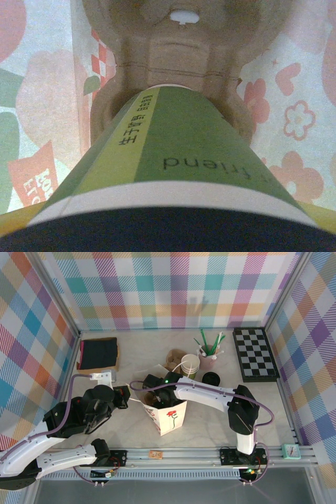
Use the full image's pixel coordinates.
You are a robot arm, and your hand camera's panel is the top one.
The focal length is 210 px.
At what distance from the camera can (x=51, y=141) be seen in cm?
19.5

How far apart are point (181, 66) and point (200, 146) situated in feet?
0.336

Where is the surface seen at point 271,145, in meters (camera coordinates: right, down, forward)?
(0.094, 0.016, 0.183)

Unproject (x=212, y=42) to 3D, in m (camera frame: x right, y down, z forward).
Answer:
(0.034, -0.061, 0.149)

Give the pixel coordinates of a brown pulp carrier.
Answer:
(179,52)

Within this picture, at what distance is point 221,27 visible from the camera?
0.487 feet

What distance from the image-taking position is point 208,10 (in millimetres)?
145

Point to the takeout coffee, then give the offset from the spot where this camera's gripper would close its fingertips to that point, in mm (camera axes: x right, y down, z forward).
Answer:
[183,142], offset (5, -30, -23)

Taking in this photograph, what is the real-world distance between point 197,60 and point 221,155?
4.16 inches

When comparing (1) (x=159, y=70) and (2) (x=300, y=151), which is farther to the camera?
(2) (x=300, y=151)

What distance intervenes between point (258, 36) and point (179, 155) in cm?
13.0

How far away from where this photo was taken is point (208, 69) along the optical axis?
0.156 metres

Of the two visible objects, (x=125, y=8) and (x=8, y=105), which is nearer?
(x=125, y=8)

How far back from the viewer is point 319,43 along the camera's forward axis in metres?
0.148

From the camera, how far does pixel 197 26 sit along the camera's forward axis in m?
0.149

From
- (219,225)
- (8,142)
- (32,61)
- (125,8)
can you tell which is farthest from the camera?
(8,142)

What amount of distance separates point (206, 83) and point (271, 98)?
5.6cm

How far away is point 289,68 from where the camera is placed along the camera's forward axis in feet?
0.513

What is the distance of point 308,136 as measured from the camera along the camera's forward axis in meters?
0.176
